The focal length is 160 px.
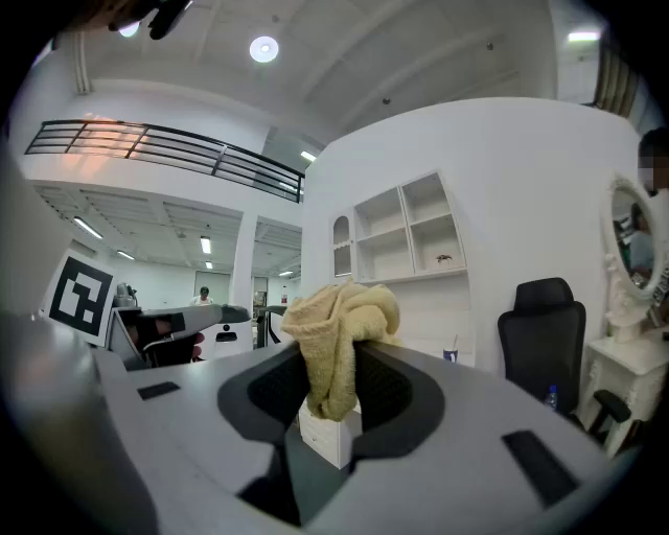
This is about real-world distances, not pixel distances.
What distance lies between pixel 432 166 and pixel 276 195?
2244 millimetres

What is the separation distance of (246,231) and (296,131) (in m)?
2.76

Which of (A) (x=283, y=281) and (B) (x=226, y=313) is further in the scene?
(A) (x=283, y=281)

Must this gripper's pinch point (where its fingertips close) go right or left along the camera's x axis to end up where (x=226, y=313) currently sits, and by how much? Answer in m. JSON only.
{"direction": "left", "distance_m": 0.827}

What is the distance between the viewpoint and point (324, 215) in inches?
82.53

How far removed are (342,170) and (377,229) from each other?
1.17 metres

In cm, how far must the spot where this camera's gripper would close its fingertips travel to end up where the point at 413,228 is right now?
100.7

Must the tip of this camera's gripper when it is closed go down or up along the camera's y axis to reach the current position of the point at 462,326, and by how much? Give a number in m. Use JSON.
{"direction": "down", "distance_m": 0.334}

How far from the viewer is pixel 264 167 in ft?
8.26

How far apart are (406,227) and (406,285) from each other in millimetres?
451

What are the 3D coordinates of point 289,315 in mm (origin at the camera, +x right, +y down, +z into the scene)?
(-31, 33, 98)

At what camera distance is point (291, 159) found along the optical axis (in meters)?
3.31

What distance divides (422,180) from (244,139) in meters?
3.42

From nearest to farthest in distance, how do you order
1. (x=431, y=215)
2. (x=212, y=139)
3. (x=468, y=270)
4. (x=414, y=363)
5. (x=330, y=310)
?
(x=414, y=363) → (x=330, y=310) → (x=468, y=270) → (x=431, y=215) → (x=212, y=139)

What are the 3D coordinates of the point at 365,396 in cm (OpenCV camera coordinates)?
(1.9, 8.6, 8.5)

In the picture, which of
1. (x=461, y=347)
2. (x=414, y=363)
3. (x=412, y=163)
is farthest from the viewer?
(x=412, y=163)

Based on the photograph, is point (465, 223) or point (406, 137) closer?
point (465, 223)

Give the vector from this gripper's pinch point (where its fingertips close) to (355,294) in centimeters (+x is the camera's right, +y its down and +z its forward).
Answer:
(2.1, -3.2, 0.4)

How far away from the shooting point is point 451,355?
61.9cm

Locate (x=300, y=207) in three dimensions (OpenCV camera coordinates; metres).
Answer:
(-0.632, -1.039, 2.691)

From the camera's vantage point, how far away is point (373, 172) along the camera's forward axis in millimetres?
1510

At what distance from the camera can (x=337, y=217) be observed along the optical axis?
1.37 meters

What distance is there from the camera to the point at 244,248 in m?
1.91

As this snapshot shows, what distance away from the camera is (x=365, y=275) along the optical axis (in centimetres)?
119.0

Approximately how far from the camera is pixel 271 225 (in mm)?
2442

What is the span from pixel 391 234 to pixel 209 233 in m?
3.60
